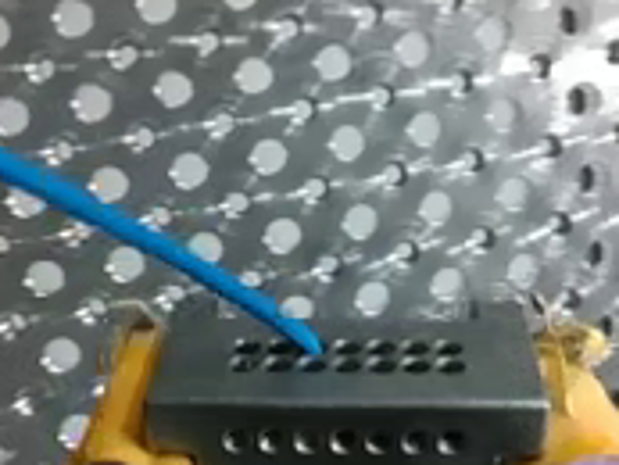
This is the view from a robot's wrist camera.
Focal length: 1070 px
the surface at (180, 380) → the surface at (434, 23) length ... 175 mm
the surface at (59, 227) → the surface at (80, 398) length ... 44 mm
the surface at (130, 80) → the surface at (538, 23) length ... 102 mm
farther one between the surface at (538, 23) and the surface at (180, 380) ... the surface at (538, 23)
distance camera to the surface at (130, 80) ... 266 mm
